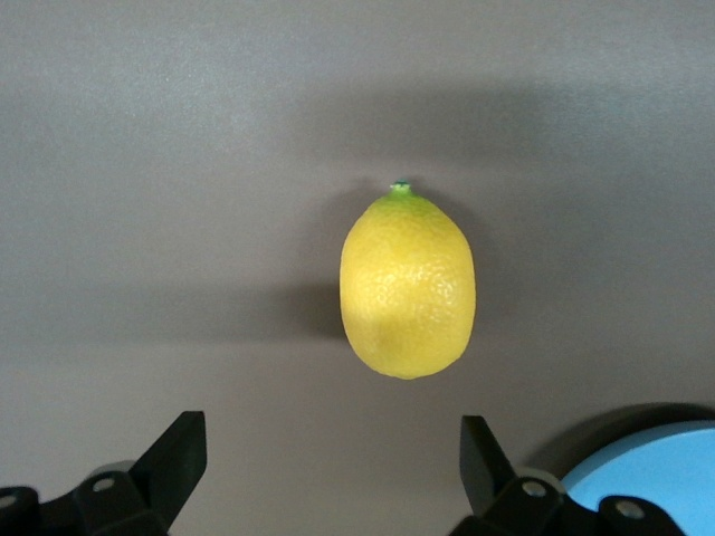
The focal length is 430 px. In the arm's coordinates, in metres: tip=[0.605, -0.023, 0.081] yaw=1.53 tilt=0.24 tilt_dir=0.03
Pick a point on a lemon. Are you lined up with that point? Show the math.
Lemon: at (409, 285)
Going straight down, the gripper lands at: (340, 332)
Offset right in the image ≈ 0.031 m
Offset up in the image ≈ 0.049 m
Image right, in the arm's axes = (cos(yaw), sin(yaw)) = (cos(1.53), sin(1.53)) = (0.041, 0.999)
Image up, in the arm's axes = (-sin(yaw), cos(yaw)) = (-0.999, 0.041)
Move = offset right * image right + offset up * image up = 0.031 * (0.041, 0.999) + 0.049 * (-0.999, 0.041) = (-0.048, 0.033) m
Goal = tip + move = (0.605, -0.023) + (-0.048, 0.033) = (0.557, 0.010) m
Distance to move = sqrt((-0.048)^2 + 0.033^2) = 0.058 m
Lined up (within 0.02 m)? 0.058 >= 0.02, so no
